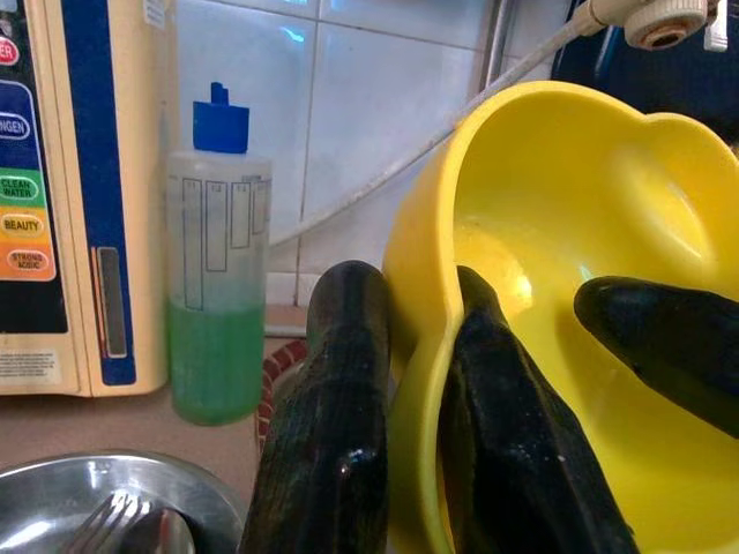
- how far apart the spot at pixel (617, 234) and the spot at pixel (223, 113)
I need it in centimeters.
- 20.9 cm
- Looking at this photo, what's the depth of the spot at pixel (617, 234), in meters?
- 0.163 m
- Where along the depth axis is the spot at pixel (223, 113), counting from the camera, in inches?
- 10.2 in
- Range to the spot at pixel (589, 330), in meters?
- 0.148 m
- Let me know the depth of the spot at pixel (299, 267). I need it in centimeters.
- 48.3 cm
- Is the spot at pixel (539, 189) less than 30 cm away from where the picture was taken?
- Yes
